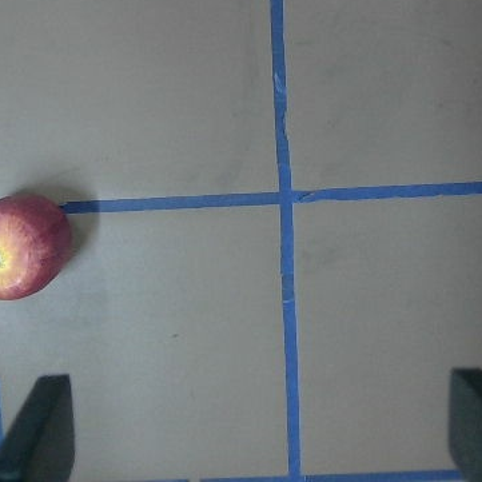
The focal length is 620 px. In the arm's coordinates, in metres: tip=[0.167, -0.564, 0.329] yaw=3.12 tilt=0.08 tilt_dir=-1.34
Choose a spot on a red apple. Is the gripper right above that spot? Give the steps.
Red apple: at (16, 242)
Going straight down, the gripper lands at: (236, 220)
Offset right in the image ≈ -0.154 m
Offset up in the image ≈ -0.003 m
Image right, in the arm's axes = (cos(yaw), sin(yaw)) = (cos(3.12), sin(3.12)) = (-1.000, 0.022)
Image up, in the arm's axes = (-sin(yaw), cos(yaw)) = (-0.022, -1.000)
Move = offset right × image right + offset up × image up = -0.154 × (-1.000, 0.022) + (-0.003) × (-0.022, -1.000) = (0.154, 0.000) m
Target = tip + move = (0.167, -0.564) + (0.154, 0.000) = (0.321, -0.564) m
Length of the move = √(0.154² + 0.000²) = 0.154 m
Lined up (within 0.02 m)? 0.154 ≥ 0.02, so no
